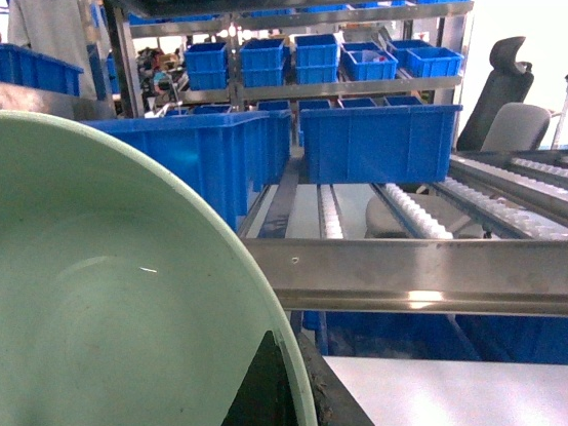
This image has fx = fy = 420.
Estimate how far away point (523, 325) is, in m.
0.85
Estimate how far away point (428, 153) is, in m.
0.91
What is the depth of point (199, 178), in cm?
51.2
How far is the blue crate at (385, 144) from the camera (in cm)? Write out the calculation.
Actual size: about 31.6 cm
Endpoints: (305, 146), (452, 143)
Size in pixels = sqrt((452 - 305)^2 + (146 - 143)^2) = 147 px
Depth = focal length * actual size / size in pixels = 420 * 31.6 / 147 = 90.3 cm
